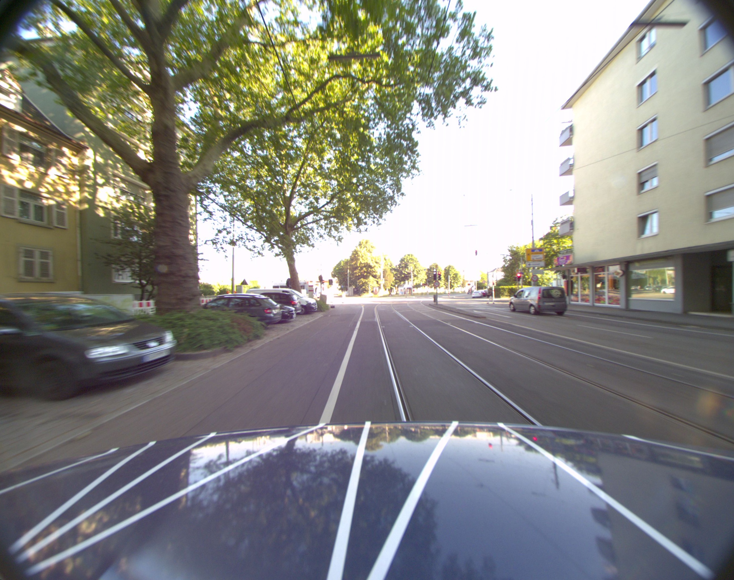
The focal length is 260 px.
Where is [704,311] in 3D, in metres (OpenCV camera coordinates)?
(17.46, 0.98, 13.41)

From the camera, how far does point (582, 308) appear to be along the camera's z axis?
2114cm

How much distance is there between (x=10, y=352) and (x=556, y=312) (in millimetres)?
19894

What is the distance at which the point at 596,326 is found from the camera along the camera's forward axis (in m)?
13.0

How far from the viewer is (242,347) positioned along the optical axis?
25.9 feet

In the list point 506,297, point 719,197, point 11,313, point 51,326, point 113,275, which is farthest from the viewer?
point 506,297

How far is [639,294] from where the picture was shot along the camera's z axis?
1680cm

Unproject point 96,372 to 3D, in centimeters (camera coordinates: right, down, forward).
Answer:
(-420, 123, 398)

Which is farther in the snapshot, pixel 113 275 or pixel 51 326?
pixel 113 275

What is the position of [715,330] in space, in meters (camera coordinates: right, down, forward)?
(14.11, 1.54, 10.47)

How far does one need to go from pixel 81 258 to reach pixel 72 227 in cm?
186

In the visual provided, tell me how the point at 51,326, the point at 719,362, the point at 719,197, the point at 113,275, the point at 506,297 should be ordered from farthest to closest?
1. the point at 506,297
2. the point at 113,275
3. the point at 719,197
4. the point at 719,362
5. the point at 51,326

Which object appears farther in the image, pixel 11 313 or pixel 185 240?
pixel 185 240

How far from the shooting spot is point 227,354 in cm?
705

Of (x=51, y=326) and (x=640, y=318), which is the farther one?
(x=640, y=318)

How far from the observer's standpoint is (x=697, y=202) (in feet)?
41.6

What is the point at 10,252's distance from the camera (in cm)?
1245

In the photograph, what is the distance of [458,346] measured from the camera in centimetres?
789

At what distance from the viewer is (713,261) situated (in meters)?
13.5

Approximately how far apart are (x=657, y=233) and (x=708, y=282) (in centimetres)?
336

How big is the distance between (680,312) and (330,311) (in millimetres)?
21803

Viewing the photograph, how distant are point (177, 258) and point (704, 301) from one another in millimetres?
23777

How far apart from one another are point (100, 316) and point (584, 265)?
27839 mm
